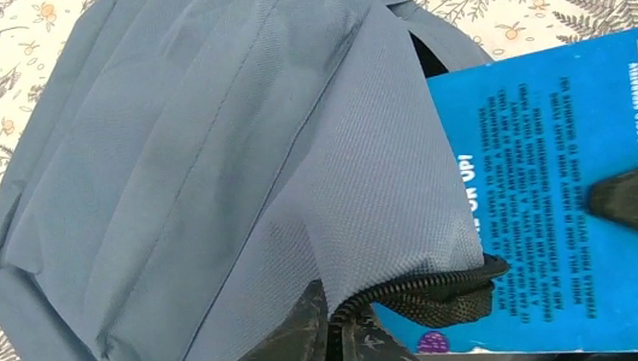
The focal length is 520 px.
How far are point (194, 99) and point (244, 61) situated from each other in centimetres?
3.5

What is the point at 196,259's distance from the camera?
29.3cm

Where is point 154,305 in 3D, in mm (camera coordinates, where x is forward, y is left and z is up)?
(299, 95, -72)

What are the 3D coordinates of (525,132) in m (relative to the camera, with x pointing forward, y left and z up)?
(0.223, -0.090, 0.021)

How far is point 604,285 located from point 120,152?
0.281 m

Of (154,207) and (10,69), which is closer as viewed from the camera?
(154,207)

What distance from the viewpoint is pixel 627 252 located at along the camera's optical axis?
0.196 m

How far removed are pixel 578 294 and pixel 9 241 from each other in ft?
1.155

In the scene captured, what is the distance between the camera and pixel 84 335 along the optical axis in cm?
31.3

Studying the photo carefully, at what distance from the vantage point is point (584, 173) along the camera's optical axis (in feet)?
0.683

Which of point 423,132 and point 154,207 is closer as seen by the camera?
point 423,132

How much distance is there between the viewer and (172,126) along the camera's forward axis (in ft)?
0.974

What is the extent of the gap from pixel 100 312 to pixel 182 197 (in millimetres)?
87

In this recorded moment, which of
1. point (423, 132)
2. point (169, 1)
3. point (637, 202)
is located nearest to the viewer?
point (423, 132)

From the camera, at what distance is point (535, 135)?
22.1 centimetres

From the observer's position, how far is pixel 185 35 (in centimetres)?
34.4

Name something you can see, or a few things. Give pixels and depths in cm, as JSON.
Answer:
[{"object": "blue book", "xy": [603, 175], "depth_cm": 20.4}, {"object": "student bag", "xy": [194, 138], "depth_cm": 29.3}]

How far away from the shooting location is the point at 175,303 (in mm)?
295
